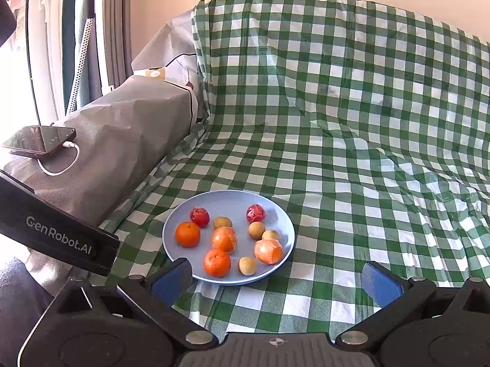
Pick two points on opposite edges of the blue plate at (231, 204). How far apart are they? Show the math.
Physical size ≈ 19.7 cm
Edge pixels: (162, 237), (295, 237)
Apparent size = 295 − 162 = 133 px
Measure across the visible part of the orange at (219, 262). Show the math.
Physical size ≈ 3.6 cm
Edge pixels: (203, 262), (230, 262)
Apparent size = 230 − 203 = 27 px
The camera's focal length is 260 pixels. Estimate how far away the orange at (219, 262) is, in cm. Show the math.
Distance = focal length × physical size ÷ apparent size = 260 × 3.6 ÷ 27 = 34.7 cm
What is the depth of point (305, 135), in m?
0.668
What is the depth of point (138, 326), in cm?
5.6
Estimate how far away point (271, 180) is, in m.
0.549
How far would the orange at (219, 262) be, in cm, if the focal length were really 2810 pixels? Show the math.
Distance = focal length × physical size ÷ apparent size = 2810 × 3.6 ÷ 27 = 374.7 cm
